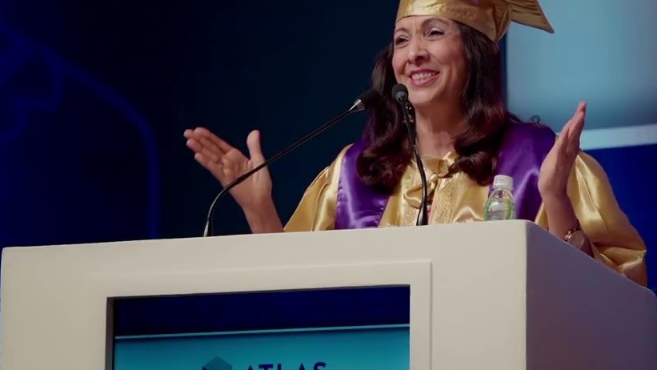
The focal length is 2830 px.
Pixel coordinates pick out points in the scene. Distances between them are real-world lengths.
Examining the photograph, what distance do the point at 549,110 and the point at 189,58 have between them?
1.52m

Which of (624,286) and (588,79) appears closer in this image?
(624,286)

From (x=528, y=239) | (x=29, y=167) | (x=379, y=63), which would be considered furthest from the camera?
(x=29, y=167)

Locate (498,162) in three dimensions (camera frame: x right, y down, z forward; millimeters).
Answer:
(355, -48, 5914)

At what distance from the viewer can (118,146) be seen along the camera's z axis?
27.0 feet

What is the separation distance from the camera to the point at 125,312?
375 centimetres

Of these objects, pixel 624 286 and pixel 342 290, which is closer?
pixel 342 290

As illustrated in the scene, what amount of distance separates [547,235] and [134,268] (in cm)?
56

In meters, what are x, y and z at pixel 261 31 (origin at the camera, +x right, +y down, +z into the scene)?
(-0.19, -0.44, 8.20)

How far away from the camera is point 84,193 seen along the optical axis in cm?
803

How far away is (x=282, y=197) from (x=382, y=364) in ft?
14.7

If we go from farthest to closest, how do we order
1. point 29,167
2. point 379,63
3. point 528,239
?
point 29,167 → point 379,63 → point 528,239

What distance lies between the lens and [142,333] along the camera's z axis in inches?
146

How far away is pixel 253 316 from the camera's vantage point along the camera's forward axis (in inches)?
143

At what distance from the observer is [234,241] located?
364cm

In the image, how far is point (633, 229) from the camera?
217 inches

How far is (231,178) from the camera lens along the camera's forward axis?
5472mm

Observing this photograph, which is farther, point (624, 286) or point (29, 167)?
point (29, 167)

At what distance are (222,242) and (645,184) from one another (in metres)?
3.37

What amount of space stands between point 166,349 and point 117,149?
15.0 feet

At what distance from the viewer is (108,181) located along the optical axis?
8.16 metres

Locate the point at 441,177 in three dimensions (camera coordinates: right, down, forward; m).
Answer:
(0.24, -0.02, 5.96)

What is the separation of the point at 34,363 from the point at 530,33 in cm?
368
